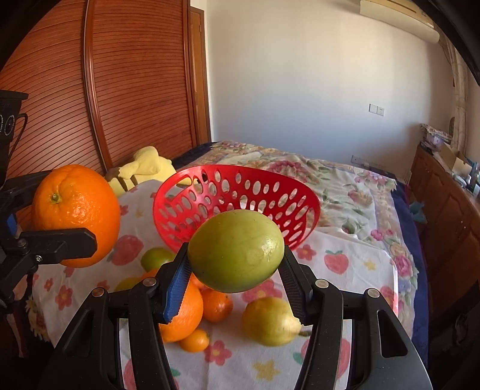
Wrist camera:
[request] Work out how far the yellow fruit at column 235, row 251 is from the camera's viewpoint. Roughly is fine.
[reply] 9cm
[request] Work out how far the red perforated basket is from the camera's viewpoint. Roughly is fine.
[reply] 37cm
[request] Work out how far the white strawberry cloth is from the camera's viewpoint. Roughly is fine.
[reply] 17cm
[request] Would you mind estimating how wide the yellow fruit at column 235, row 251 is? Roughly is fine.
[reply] 5cm
